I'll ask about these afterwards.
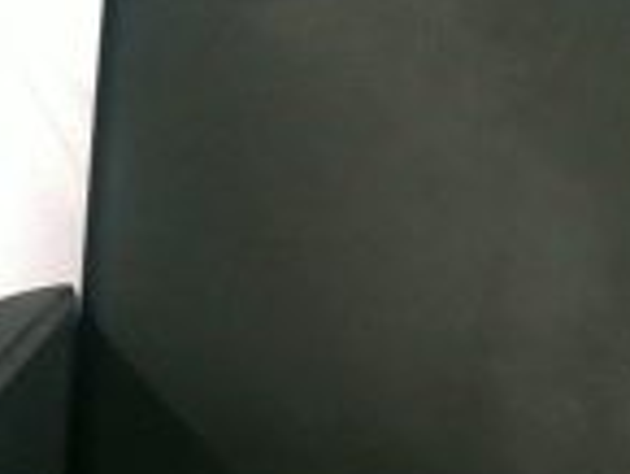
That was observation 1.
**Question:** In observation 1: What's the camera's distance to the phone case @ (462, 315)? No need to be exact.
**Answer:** 82 mm

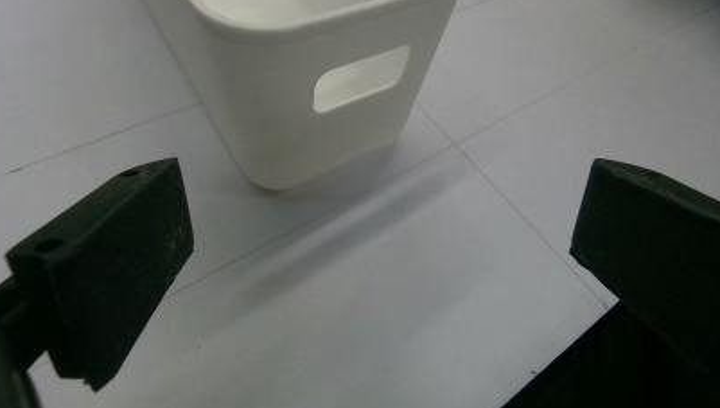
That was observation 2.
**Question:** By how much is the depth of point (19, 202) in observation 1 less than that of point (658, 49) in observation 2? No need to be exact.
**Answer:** 63 mm

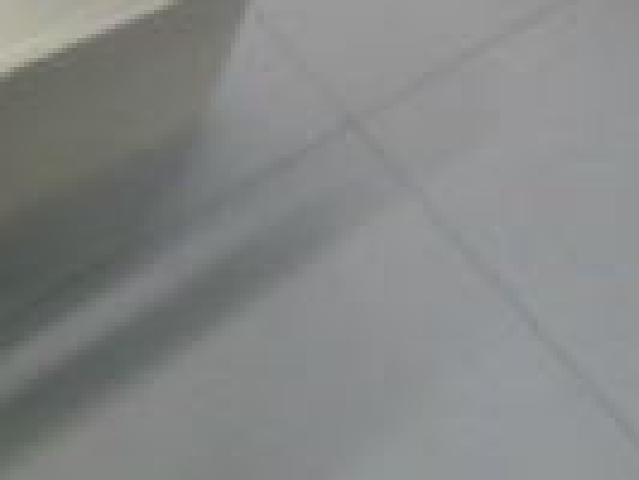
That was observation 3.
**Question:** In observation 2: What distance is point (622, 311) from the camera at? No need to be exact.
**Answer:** 176 mm

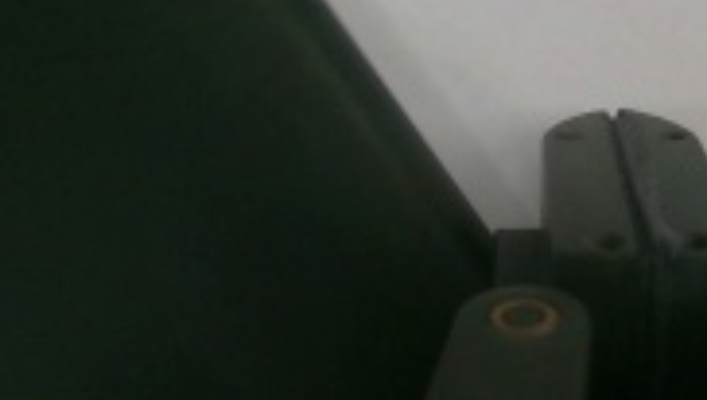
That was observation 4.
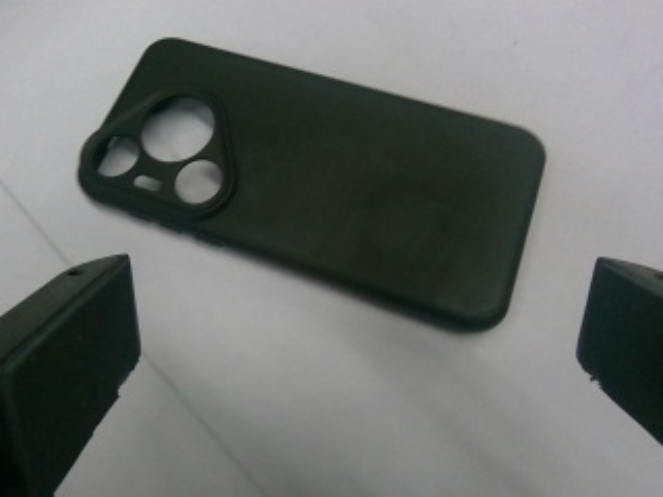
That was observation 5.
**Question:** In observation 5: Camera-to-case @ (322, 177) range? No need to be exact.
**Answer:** 164 mm

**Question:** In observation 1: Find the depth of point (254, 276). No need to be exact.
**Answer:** 84 mm

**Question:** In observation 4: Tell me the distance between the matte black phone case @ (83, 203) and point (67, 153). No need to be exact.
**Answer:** 6 mm

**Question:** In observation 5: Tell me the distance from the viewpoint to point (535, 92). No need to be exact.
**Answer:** 181 mm

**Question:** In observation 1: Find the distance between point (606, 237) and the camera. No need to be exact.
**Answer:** 83 mm

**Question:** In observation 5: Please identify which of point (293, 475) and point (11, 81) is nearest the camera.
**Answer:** Point (293, 475)

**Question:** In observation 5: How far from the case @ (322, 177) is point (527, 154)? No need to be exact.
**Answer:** 74 mm

